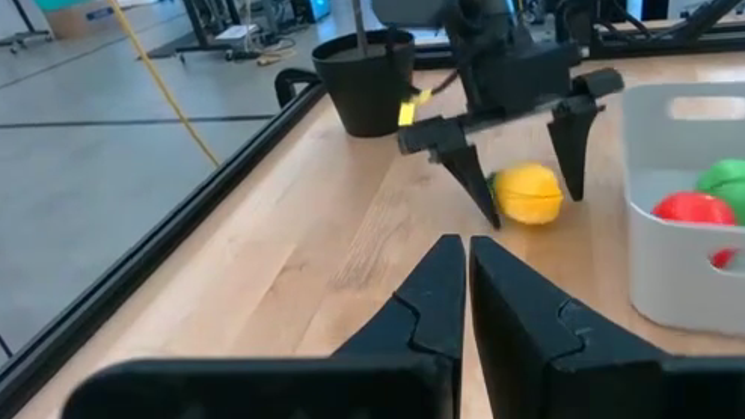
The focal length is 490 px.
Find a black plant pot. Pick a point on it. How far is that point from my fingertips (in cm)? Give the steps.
Where the fingertips would meet: pixel (469, 261), depth ≈ 11.0 cm
Black plant pot: pixel (365, 80), depth ≈ 51.8 cm
Forward = object depth − fingertip depth = 51.8 − 11.0 = 40.8 cm
Right of the fingertips ≈ -7.3 cm
Down from the fingertips ≈ -12.1 cm
Distance = √(forward² + right² + down²) = √(40.8² + (-7.3)² + (-12.1)²) = 43.2 cm
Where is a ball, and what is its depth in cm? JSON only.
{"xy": [738, 181], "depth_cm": 32.8}
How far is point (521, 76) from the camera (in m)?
0.338
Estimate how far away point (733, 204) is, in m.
0.323
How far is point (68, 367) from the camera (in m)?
0.323
